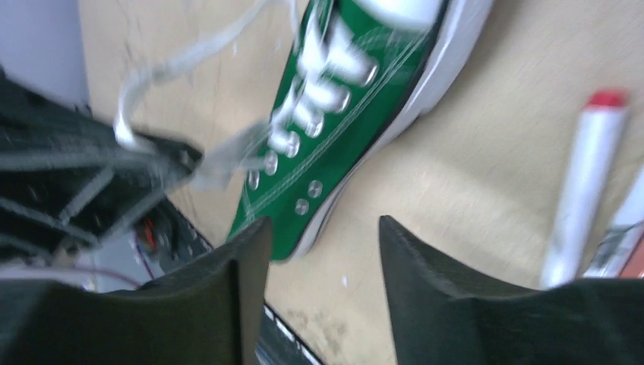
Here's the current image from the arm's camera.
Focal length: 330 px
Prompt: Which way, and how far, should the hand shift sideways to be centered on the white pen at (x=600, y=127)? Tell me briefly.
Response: 4.2 inches to the right, approximately.

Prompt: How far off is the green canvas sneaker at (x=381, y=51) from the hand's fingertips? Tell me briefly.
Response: roughly 3.1 inches

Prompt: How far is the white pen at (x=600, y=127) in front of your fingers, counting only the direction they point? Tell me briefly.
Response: About 0.6 inches along the axis.

